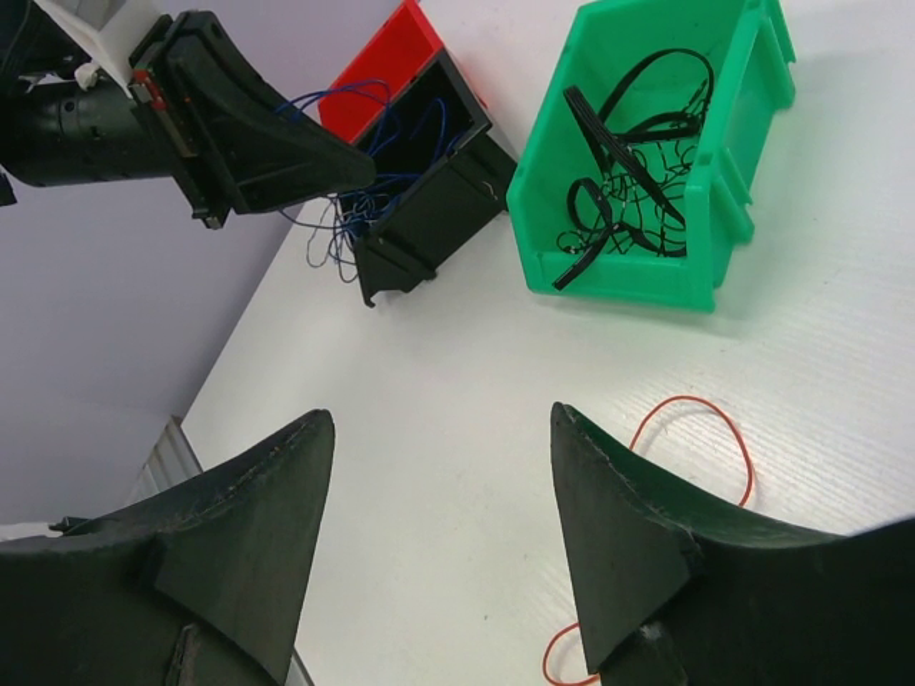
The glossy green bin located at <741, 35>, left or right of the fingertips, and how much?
14.0 cm to the right, roughly.
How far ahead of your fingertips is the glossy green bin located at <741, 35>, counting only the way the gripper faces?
20.3 cm along the approach axis.
